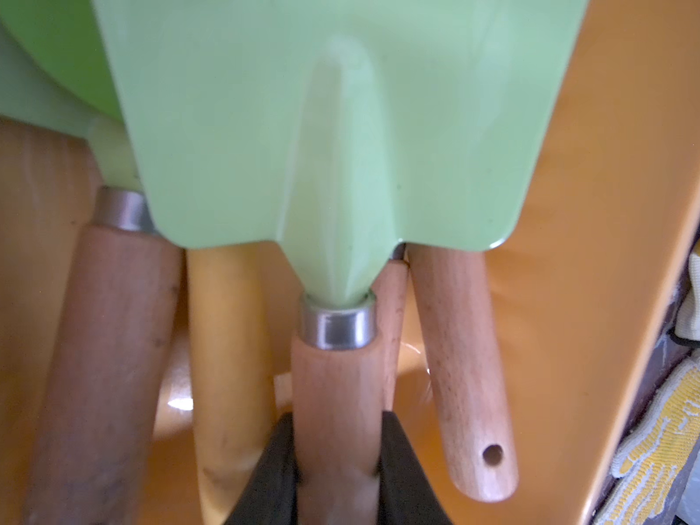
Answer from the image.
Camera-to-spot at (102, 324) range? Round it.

0.06m

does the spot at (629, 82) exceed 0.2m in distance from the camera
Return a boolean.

False

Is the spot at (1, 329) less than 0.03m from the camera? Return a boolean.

False

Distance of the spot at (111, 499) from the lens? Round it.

0.06m

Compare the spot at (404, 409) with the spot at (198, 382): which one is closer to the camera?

The spot at (198, 382)

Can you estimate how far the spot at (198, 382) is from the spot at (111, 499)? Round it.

0.03m

